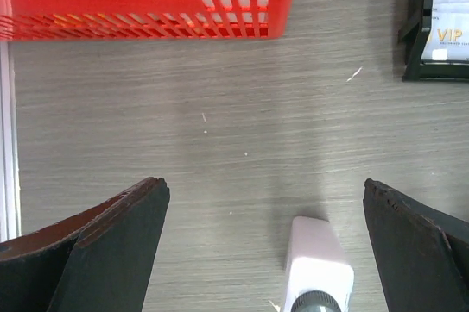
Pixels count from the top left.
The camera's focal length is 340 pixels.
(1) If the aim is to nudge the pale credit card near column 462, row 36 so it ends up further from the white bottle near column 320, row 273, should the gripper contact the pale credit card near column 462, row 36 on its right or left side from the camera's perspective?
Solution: Left
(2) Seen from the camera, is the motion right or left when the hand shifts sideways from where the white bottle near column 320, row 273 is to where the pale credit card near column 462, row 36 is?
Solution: Right
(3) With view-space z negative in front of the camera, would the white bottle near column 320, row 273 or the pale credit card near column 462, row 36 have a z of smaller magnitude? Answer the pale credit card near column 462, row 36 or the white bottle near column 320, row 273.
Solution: The white bottle
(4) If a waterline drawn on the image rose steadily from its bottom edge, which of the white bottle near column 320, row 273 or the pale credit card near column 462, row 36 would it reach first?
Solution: The white bottle
